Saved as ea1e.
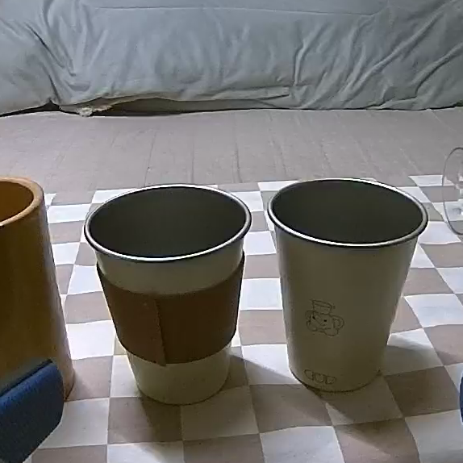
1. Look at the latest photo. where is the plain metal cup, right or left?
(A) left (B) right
B
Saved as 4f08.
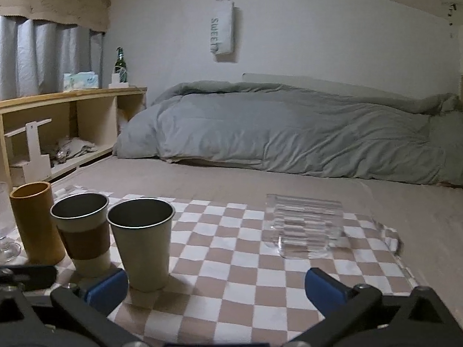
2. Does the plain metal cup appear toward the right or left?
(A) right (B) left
B
